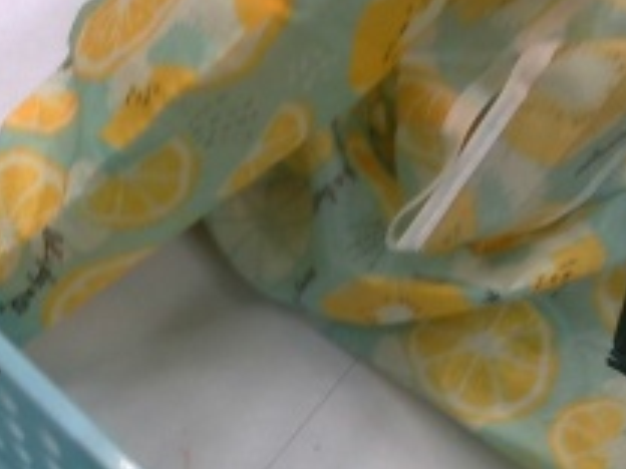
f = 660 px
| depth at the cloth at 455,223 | 18.4 cm |
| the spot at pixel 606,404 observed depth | 21.2 cm |
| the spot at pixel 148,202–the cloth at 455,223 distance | 8.4 cm |
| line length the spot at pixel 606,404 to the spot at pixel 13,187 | 19.3 cm |
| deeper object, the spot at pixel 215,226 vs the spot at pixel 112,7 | the spot at pixel 215,226 |
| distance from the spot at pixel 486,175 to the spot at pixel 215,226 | 9.6 cm |
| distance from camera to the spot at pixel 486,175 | 18.4 cm |
